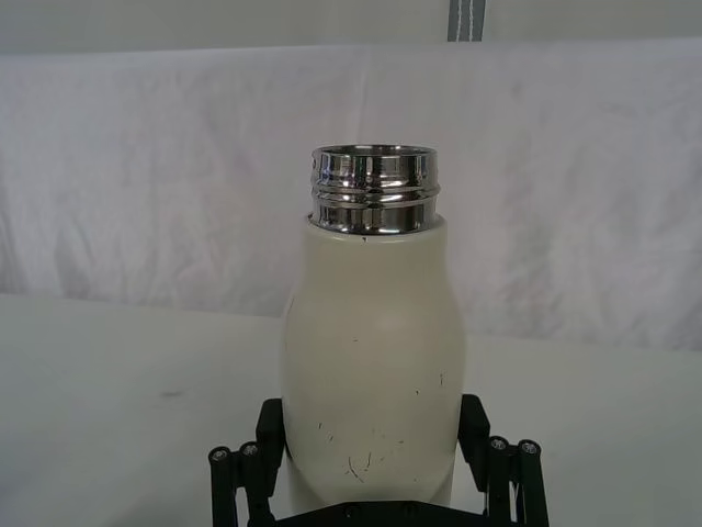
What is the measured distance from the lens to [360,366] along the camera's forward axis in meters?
0.130

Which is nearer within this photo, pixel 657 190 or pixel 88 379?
pixel 88 379

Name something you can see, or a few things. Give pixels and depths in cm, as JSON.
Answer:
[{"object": "thermos", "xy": [372, 374], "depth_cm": 13.1}]

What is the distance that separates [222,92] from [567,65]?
0.385m

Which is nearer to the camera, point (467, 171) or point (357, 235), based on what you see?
point (357, 235)

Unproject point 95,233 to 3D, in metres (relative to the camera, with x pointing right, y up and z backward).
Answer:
(-0.368, 0.053, -0.610)

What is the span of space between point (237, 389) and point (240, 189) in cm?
26.4

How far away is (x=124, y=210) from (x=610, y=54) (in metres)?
0.614

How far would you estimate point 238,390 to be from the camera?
15.43 inches

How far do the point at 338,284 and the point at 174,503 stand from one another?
9.31 inches

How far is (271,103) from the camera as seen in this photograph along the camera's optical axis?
50.4 cm

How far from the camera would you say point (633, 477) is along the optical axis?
29.6 centimetres

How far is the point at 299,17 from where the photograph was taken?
0.706m

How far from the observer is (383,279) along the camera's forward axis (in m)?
0.128

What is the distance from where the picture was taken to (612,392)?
1.263 ft

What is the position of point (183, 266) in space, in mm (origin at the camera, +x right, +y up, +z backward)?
(-239, 6, -602)

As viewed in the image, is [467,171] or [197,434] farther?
[467,171]

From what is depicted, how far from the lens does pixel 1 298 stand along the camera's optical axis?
586mm
